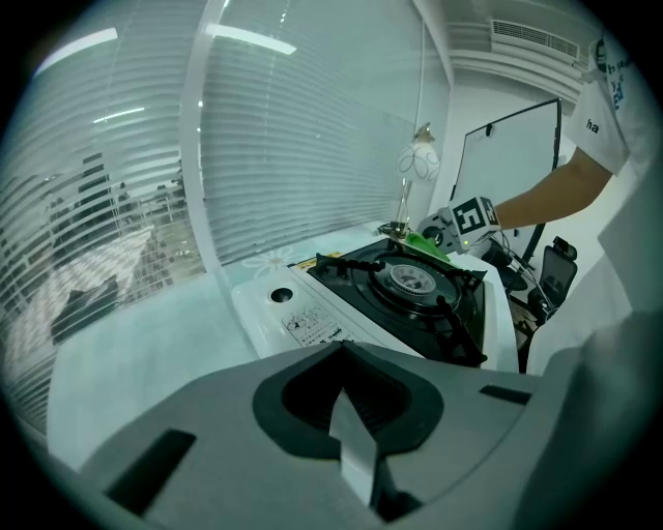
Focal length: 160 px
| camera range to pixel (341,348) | 97 millimeters |
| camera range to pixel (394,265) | 237 millimeters |
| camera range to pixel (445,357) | 106 millimeters |
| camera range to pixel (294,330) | 122 millimeters |
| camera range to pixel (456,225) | 238 millimeters |
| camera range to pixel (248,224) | 355 millimeters |
